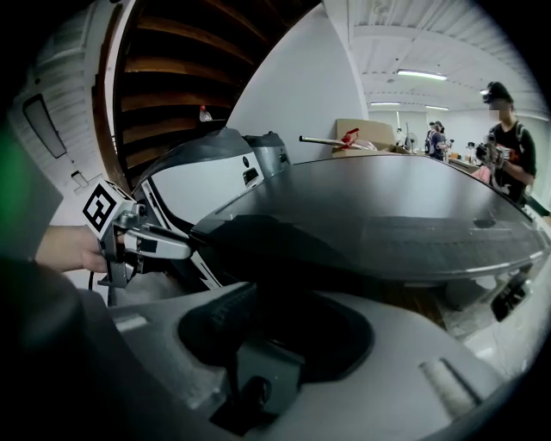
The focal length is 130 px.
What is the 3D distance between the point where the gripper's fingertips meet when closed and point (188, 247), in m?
0.147

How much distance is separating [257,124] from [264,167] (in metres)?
0.801

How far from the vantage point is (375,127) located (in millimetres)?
906

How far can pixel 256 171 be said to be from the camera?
0.643 m

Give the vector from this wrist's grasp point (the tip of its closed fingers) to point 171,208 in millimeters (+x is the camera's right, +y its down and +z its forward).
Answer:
(-401, -97, 325)

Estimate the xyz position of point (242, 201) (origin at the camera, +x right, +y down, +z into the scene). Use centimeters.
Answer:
(-6.0, -3.3, 23.0)

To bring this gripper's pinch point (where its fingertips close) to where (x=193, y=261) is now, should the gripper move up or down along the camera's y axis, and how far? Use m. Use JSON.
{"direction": "down", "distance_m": 0.160}

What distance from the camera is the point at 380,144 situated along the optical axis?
91.1 cm

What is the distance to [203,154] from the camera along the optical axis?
377mm

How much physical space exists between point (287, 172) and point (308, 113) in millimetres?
1272

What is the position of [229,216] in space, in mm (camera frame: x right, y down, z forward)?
(-67, -4, 183)

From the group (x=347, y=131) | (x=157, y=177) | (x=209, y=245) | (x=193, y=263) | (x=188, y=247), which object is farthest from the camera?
(x=347, y=131)

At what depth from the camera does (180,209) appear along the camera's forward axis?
429 millimetres

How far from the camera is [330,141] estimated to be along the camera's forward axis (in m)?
0.739

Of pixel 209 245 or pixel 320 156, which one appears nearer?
pixel 209 245

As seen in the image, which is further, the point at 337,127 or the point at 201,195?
the point at 337,127

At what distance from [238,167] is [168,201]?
0.316 meters

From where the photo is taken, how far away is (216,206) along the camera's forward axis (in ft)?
1.437

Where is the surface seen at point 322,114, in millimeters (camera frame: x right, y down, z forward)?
(490, -1090, 1100)

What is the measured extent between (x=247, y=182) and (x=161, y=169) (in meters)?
0.343

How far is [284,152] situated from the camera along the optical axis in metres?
1.175

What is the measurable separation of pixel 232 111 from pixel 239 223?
73.54 inches

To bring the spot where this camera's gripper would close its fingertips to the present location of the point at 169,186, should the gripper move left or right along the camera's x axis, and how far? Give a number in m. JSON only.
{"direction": "left", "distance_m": 0.377}

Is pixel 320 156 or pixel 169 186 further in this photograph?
pixel 320 156

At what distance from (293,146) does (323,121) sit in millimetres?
437

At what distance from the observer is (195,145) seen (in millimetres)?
370

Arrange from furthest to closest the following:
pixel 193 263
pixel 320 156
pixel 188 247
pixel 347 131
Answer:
pixel 320 156 > pixel 347 131 > pixel 193 263 > pixel 188 247
